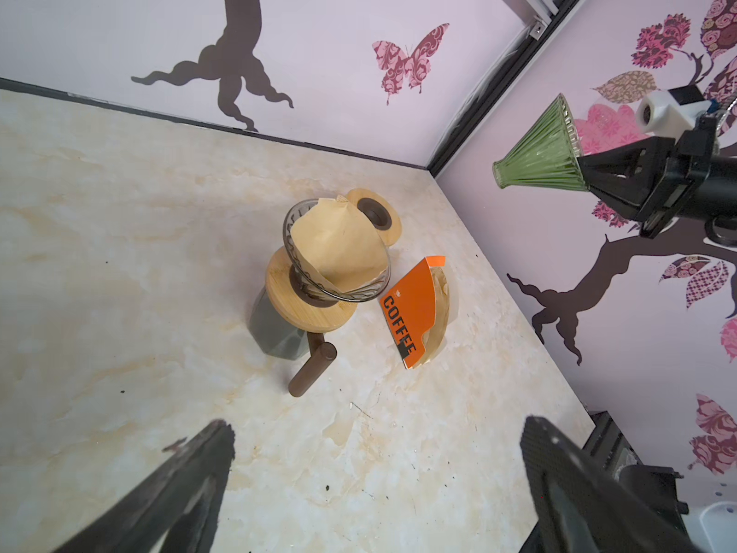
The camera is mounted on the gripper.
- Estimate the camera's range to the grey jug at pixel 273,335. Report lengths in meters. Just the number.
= 0.378
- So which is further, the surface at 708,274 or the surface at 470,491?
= surface at 708,274
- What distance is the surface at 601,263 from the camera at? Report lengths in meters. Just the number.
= 0.665
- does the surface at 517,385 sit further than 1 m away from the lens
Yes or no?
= No
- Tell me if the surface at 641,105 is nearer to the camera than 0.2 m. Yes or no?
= No
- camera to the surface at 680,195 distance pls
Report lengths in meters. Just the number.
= 0.264
